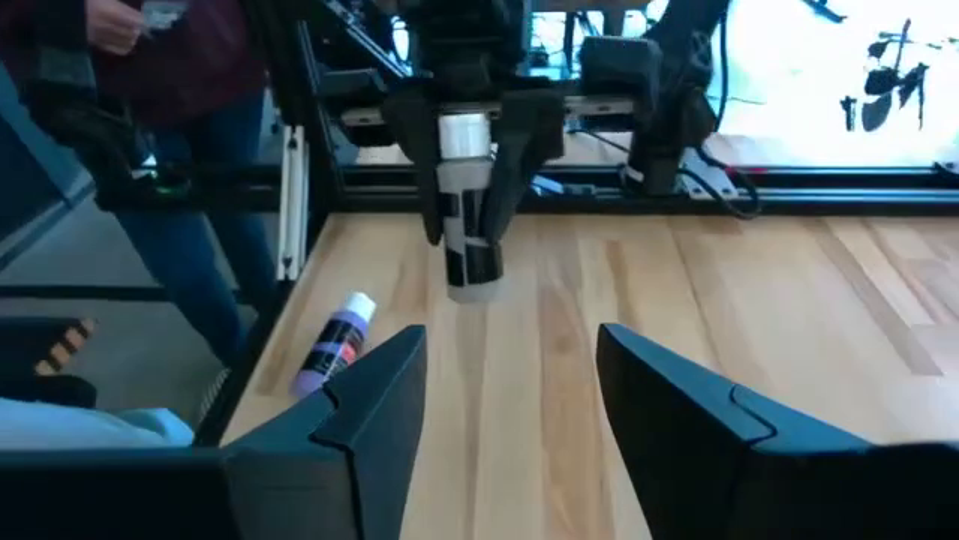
fingertip advance needed to reach the paint bottle near (337, 347) = 0.230 m.
